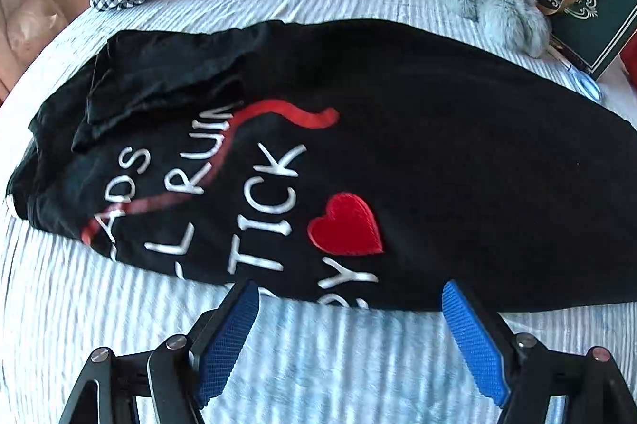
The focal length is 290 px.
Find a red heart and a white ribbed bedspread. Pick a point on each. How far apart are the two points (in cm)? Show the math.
Red heart: pixel (347, 225), depth ≈ 14.6 cm
White ribbed bedspread: pixel (304, 394), depth ≈ 11.5 cm
Offset in the image plane ≈ 8.2 cm
Depth offset = 14.6 - 11.5 = 3.1 cm
Straight-line distance = √(offset in the image plane² + depth offset²) = √(8.2² + 3.1²) = 8.8 cm
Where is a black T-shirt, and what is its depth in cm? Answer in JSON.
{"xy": [423, 148], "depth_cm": 17.2}
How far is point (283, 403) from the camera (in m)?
0.112
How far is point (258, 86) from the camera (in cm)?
17.3
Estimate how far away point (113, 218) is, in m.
0.132
